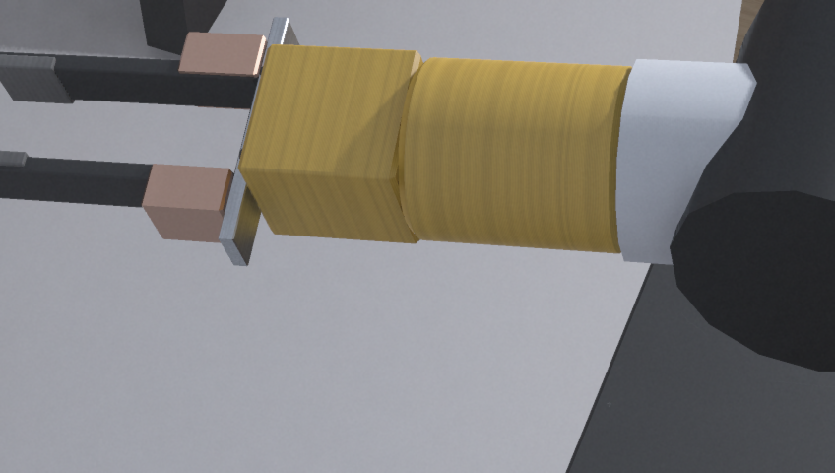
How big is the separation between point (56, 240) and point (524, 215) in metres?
1.608

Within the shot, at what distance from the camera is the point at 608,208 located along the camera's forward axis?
696 mm

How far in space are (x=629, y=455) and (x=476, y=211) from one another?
35.9 centimetres

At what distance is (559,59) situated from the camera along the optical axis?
94.71 inches

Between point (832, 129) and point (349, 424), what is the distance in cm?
148.6

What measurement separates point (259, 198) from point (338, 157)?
3.8cm

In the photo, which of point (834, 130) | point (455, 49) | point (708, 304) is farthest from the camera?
point (455, 49)

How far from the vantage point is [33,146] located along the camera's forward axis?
233.8 centimetres

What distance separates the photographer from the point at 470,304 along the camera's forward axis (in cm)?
219.9

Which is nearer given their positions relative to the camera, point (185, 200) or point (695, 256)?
point (695, 256)

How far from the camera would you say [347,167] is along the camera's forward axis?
0.715m

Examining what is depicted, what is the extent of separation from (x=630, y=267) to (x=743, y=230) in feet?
5.139

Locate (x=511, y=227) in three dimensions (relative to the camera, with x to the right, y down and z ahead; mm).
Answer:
(32, -3, 712)

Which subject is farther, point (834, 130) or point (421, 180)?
point (421, 180)

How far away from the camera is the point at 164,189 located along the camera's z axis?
2.423ft

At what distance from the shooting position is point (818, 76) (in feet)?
2.206

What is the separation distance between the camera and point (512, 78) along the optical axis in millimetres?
711

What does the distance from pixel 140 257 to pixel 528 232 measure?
156.6cm

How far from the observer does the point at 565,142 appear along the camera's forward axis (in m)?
0.695

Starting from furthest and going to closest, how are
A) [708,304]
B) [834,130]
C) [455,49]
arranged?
[455,49]
[708,304]
[834,130]

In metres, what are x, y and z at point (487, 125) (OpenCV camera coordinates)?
(0.023, -0.037, 0.703)

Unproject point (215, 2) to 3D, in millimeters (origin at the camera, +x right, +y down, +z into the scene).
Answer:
(-233, -270, 2428)
